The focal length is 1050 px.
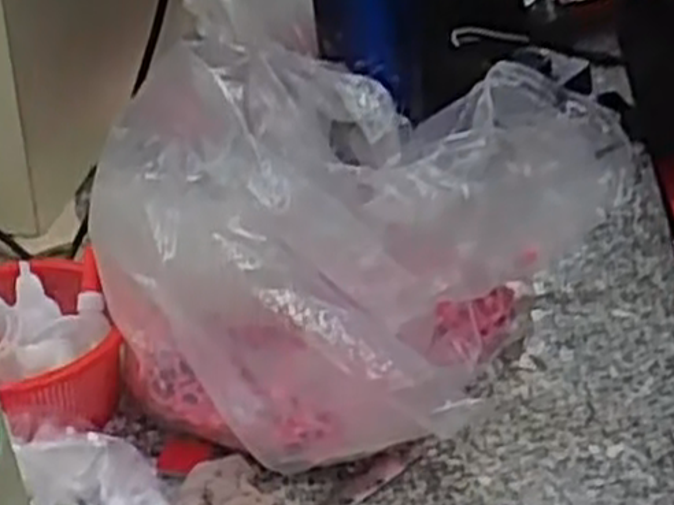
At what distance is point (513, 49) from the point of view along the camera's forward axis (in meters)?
1.089

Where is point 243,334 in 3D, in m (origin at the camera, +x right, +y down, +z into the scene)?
(-0.055, 0.048, 0.611)

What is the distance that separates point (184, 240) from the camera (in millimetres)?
572

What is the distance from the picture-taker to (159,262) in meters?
0.558

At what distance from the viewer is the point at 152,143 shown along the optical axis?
58.6cm

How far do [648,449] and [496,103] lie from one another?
0.756 ft

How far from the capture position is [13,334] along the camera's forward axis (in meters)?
0.576

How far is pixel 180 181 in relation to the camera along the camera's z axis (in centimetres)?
56.8

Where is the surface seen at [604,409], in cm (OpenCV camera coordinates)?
(16.5, 9.7, 64.6)

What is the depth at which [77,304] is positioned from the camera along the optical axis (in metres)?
0.692

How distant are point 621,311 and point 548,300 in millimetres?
50

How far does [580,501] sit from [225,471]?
7.83 inches

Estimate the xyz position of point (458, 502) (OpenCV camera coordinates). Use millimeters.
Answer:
(68, 140, 578)

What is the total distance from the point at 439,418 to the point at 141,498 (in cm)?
18.1

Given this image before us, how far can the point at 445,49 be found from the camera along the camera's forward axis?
103.7 centimetres

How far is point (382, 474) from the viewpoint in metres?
0.603

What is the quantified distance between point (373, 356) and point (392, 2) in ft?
1.211

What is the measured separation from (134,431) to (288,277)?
192 mm
